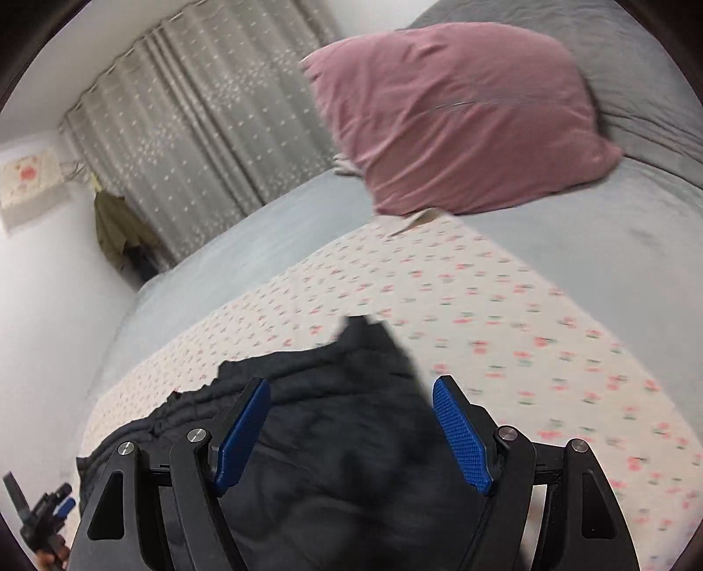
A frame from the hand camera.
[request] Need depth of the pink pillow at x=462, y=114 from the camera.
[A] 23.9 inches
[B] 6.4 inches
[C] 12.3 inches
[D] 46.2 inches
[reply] C
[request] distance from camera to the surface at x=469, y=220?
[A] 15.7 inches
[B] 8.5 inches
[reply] A
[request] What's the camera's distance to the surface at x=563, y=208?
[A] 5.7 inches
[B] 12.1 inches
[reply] B
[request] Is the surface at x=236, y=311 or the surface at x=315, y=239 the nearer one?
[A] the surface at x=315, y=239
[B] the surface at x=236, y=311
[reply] B
